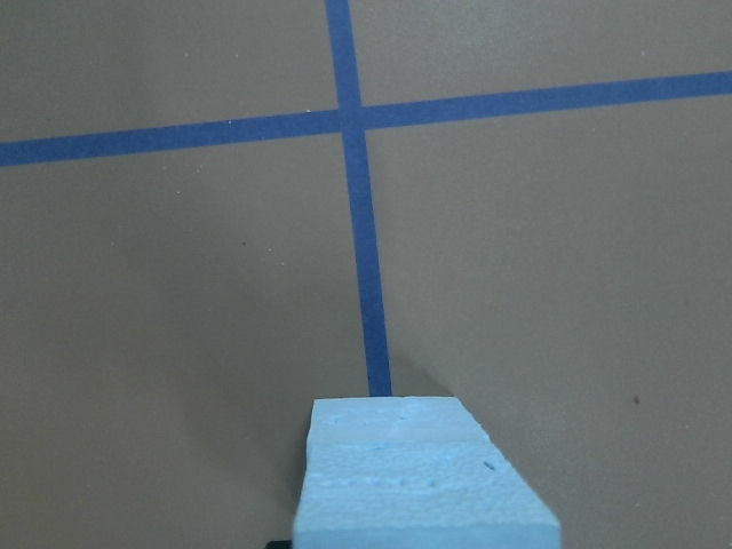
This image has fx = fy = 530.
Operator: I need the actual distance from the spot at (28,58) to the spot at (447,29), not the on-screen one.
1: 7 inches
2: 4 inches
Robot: 1
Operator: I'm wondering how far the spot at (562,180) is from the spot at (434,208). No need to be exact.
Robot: 2 inches
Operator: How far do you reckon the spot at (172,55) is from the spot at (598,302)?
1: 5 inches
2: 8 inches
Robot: 2
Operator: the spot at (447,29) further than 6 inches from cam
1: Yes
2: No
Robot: 1
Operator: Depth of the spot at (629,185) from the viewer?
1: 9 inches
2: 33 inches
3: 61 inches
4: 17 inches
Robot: 1
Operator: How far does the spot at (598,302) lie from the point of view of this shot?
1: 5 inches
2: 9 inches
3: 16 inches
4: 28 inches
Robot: 2
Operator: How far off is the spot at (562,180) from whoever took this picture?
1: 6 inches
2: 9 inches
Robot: 2
